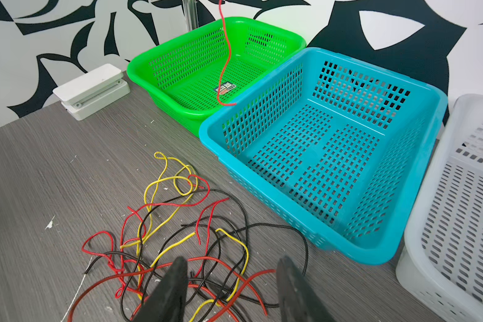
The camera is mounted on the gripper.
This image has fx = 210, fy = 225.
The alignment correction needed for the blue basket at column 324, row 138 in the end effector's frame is 17.4 cm to the right and 8.4 cm down.
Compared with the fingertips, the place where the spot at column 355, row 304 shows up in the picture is lower.
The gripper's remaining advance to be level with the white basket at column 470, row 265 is 12.1 cm.
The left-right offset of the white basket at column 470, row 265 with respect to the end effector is 31.1 cm to the right.
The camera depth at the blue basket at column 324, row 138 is 41.7 cm.
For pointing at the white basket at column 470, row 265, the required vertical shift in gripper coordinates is down.
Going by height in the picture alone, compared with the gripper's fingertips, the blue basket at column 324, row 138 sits higher.
